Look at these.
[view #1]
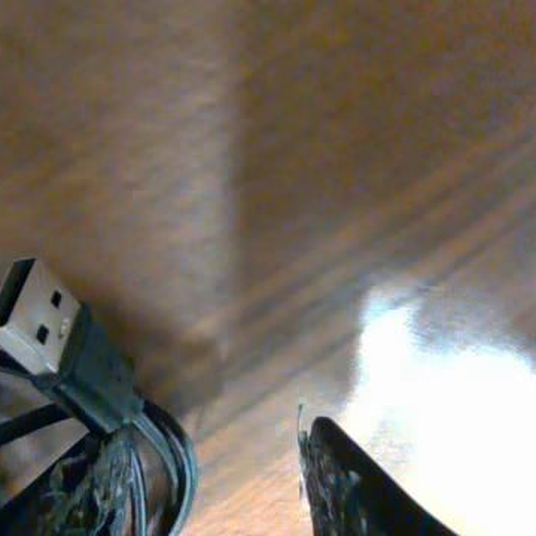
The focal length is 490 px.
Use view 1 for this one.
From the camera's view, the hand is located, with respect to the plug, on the right.
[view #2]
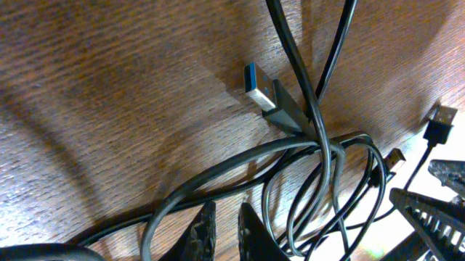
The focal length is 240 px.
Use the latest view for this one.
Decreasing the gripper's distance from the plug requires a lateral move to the right.
